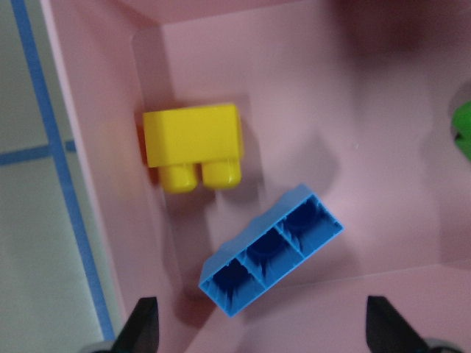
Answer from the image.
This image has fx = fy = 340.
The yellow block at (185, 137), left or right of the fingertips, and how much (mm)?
left by 50
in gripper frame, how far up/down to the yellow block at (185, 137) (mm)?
up by 77
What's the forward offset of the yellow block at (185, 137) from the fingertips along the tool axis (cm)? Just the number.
9.5
